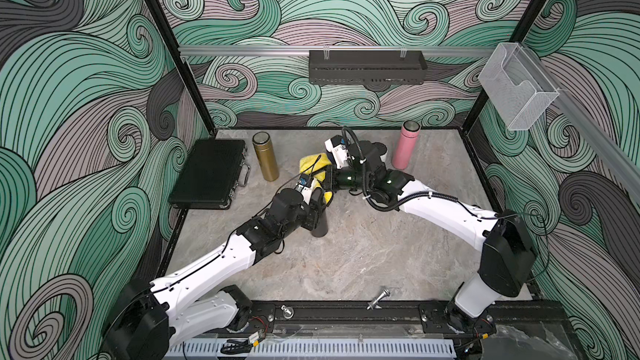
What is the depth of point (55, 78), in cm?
55.7
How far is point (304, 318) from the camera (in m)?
0.76
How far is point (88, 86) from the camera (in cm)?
63.4
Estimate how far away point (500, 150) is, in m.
1.04
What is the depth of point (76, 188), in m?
0.61
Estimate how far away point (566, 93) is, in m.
0.75
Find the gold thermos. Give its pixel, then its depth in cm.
(262, 142), 89.8 cm
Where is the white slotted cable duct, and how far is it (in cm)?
(206, 348), 71.1 cm
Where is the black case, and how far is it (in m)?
(210, 175), 1.002 m
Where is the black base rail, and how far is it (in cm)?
(269, 318), 74.2 cm
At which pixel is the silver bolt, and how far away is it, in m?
(385, 293), 0.772 m
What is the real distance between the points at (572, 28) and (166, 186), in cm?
134.6
